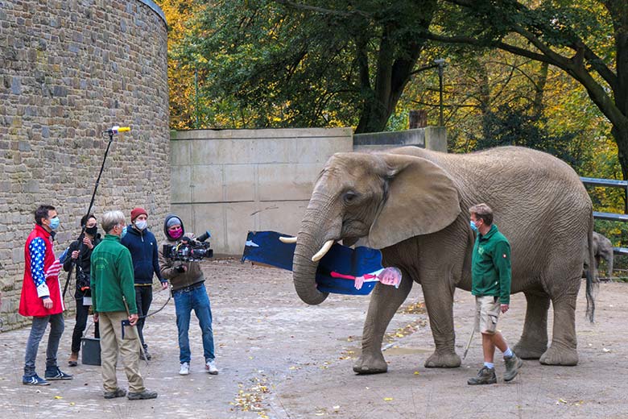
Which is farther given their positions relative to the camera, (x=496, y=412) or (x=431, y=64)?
(x=431, y=64)

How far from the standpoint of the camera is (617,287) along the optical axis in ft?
61.2

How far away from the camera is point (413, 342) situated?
1258 cm

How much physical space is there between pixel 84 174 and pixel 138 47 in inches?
154

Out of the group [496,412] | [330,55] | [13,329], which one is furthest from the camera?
[330,55]

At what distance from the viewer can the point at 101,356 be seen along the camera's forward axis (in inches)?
365

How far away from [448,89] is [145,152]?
21163mm

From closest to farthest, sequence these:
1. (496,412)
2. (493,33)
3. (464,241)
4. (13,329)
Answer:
(496,412) < (464,241) < (13,329) < (493,33)

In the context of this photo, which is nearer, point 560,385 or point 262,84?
point 560,385

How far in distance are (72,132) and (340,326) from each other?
19.3 ft

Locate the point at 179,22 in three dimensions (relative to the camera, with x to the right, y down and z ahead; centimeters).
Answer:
(-637, -884, 4575)

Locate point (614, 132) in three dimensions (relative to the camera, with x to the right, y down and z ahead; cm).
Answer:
(743, -190, 2395)

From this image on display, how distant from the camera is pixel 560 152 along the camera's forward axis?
25531 mm

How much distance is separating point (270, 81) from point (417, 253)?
2096 cm

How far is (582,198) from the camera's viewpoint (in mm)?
10867

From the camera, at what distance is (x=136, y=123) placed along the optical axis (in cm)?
2012

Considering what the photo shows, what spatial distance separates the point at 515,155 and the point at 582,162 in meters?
17.0

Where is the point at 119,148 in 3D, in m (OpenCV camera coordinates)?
(-3.85, -1.20, 19.20)

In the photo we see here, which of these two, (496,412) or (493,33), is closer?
(496,412)

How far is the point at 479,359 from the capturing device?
36.0 ft

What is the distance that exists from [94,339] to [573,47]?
16.2 meters

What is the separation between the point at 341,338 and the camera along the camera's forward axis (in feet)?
43.7

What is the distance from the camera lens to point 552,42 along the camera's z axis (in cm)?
2269
